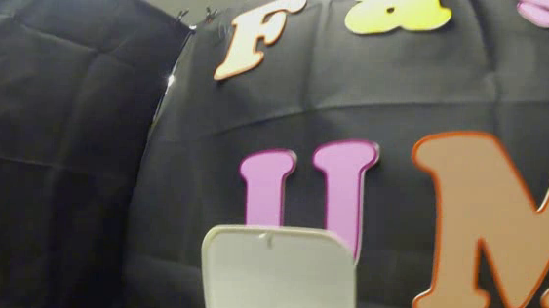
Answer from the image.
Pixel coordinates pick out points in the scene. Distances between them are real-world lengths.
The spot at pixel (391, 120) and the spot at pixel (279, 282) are 38 cm apart.
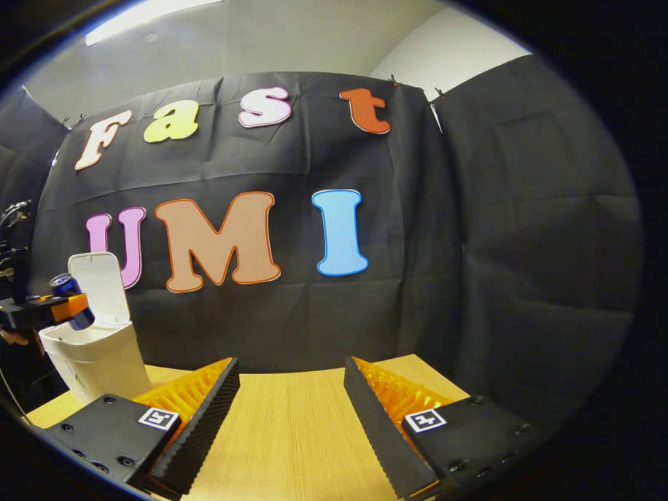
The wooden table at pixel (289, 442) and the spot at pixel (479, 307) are 77 cm apart.
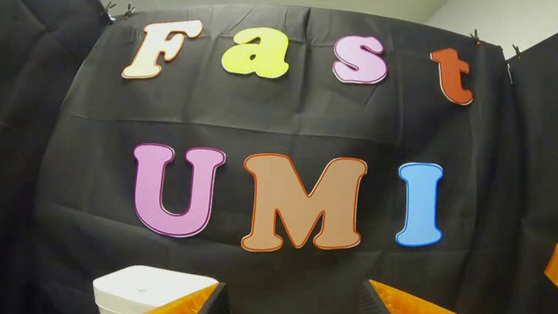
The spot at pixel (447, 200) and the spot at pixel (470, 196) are 8 cm apart.
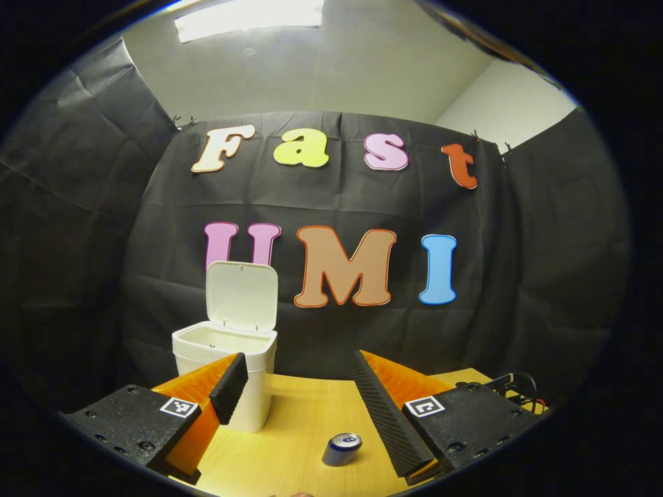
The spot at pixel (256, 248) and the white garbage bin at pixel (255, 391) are 52 cm apart.
